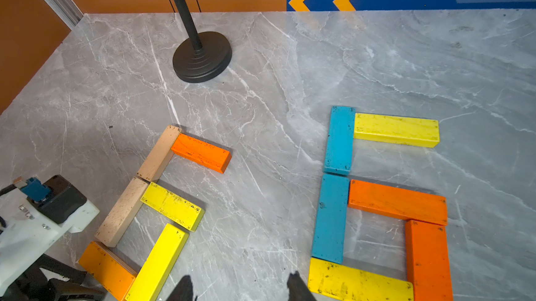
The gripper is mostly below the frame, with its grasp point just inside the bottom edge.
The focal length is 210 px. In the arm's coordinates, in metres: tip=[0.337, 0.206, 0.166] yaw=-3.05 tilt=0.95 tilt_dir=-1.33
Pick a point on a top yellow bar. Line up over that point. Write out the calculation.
Top yellow bar: pixel (396, 129)
Going straight down, the gripper lands at: (271, 284)
Offset right in the image ≈ 0.164 m
Offset up in the image ≈ 0.159 m
Image right, in the arm's axes = (cos(yaw), sin(yaw)) = (cos(-3.05), sin(-3.05)) = (-0.996, -0.091)
Image up, in the arm's axes = (-sin(yaw), cos(yaw)) = (0.091, -0.996)
Move = offset right * image right + offset up * image up = 0.164 * (-0.996, -0.091) + 0.159 * (0.091, -0.996) = (-0.149, -0.173) m
New position = tip + move = (0.337, 0.206) + (-0.149, -0.173) = (0.188, 0.033) m
Distance to move = sqrt((-0.149)^2 + (-0.173)^2) = 0.228 m
Lined up before the move (within 0.02 m)? 0.228 >= 0.02, so no
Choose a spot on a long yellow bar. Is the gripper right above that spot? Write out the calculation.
Long yellow bar: pixel (159, 266)
Going straight down, the gripper lands at: (271, 284)
Offset right in the image ≈ -0.131 m
Offset up in the image ≈ 0.017 m
Image right, in the arm's axes = (cos(yaw), sin(yaw)) = (cos(-3.05), sin(-3.05)) = (-0.996, -0.091)
Image up, in the arm's axes = (-sin(yaw), cos(yaw)) = (0.091, -0.996)
Move = offset right * image right + offset up * image up = -0.131 * (-0.996, -0.091) + 0.017 * (0.091, -0.996) = (0.132, -0.005) m
New position = tip + move = (0.337, 0.206) + (0.132, -0.005) = (0.469, 0.201) m
Distance to move = sqrt(0.132^2 + (-0.005)^2) = 0.132 m
Lined up (within 0.02 m)? 0.132 >= 0.02, so no
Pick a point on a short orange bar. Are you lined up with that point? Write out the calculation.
Short orange bar: pixel (202, 152)
Going straight down, the gripper lands at: (271, 284)
Offset right in the image ≈ -0.087 m
Offset up in the image ≈ 0.159 m
Image right, in the arm's axes = (cos(yaw), sin(yaw)) = (cos(-3.05), sin(-3.05)) = (-0.996, -0.091)
Image up, in the arm's axes = (-sin(yaw), cos(yaw)) = (0.091, -0.996)
Move = offset right * image right + offset up * image up = -0.087 * (-0.996, -0.091) + 0.159 * (0.091, -0.996) = (0.101, -0.150) m
New position = tip + move = (0.337, 0.206) + (0.101, -0.150) = (0.438, 0.056) m
Distance to move = sqrt(0.101^2 + (-0.150)^2) = 0.181 m
Lined up (within 0.02 m)? 0.181 >= 0.02, so no
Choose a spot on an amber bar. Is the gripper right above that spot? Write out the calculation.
Amber bar: pixel (107, 269)
Going straight down, the gripper lands at: (271, 284)
Offset right in the image ≈ -0.204 m
Offset up in the image ≈ 0.015 m
Image right, in the arm's axes = (cos(yaw), sin(yaw)) = (cos(-3.05), sin(-3.05)) = (-0.996, -0.091)
Image up, in the arm's axes = (-sin(yaw), cos(yaw)) = (0.091, -0.996)
Move = offset right * image right + offset up * image up = -0.204 * (-0.996, -0.091) + 0.015 * (0.091, -0.996) = (0.205, 0.004) m
New position = tip + move = (0.337, 0.206) + (0.205, 0.004) = (0.542, 0.210) m
Distance to move = sqrt(0.205^2 + 0.004^2) = 0.205 m
Lined up (within 0.02 m)? 0.205 >= 0.02, so no
